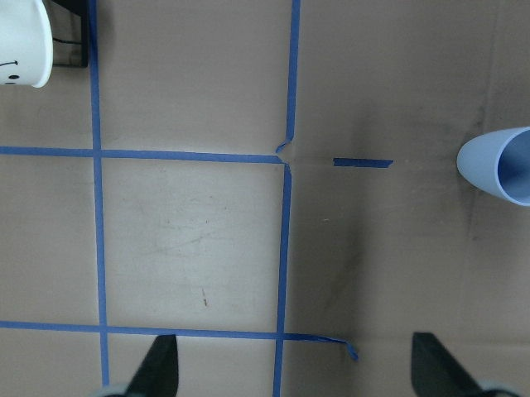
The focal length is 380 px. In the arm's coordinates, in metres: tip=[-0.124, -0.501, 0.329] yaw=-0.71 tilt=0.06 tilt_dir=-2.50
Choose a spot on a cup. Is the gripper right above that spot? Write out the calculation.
Cup: pixel (493, 160)
Where the gripper would land: (280, 201)
Gap right in the picture: about 0.209 m
Gap up in the picture: about 0.057 m
Picture right, in the arm's axes = (cos(yaw), sin(yaw)) = (cos(-0.71), sin(-0.71)) = (0.758, -0.652)
Picture up, in the arm's axes = (-sin(yaw), cos(yaw)) = (0.652, 0.758)
Move = gap right * picture right + gap up * picture up = 0.209 * (0.758, -0.652) + 0.057 * (0.652, 0.758) = (0.196, -0.093) m
Target = tip + move = (-0.124, -0.501) + (0.196, -0.093) = (0.072, -0.594) m
Length of the move = sqrt(0.196^2 + (-0.093)^2) = 0.217 m
Lined up (within 0.02 m)? 0.217 >= 0.02, so no
